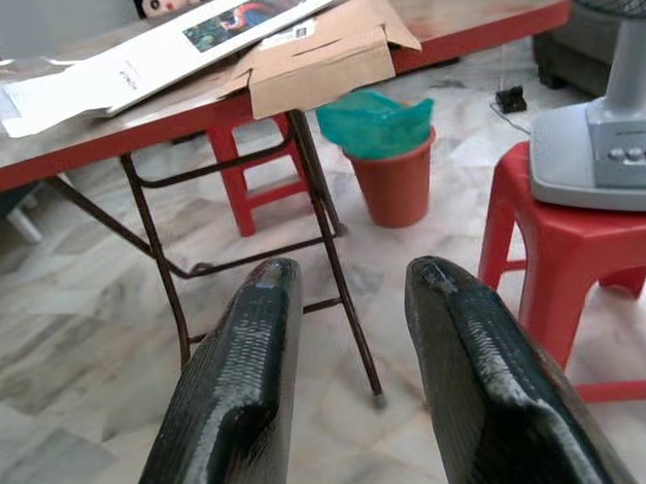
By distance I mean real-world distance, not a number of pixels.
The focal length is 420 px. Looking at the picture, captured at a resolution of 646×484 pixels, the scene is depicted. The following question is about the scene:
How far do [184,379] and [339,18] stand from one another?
0.36m

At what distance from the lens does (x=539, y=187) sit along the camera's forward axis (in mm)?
522

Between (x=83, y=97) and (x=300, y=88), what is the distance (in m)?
0.20

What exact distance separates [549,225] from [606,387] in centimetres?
37.0

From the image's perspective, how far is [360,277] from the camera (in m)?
1.18

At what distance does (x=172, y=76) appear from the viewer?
352 millimetres

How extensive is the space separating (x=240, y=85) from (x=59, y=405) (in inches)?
48.73

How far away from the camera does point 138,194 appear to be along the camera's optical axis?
0.94 m

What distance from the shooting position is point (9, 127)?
0.33 m

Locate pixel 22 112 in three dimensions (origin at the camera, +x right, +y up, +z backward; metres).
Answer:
(-0.245, 0.106, -0.338)

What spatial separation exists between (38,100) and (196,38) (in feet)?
0.47

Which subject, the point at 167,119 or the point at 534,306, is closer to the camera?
the point at 167,119

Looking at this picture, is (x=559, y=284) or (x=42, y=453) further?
(x=42, y=453)

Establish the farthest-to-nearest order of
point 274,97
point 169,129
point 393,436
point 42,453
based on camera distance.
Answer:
point 42,453 → point 393,436 → point 169,129 → point 274,97

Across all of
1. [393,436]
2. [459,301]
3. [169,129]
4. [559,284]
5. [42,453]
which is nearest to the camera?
[459,301]

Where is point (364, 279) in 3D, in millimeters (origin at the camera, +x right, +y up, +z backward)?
(114, -106, -1169)

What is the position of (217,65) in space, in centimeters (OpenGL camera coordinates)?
(-9.5, 15.9, -37.4)

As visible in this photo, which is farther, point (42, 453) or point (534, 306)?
point (42, 453)

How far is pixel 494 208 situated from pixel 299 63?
1.809 ft

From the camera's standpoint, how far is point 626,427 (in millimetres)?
742

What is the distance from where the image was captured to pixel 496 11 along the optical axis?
31.4 cm

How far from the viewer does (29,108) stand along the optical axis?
34.2 centimetres

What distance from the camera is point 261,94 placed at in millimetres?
287
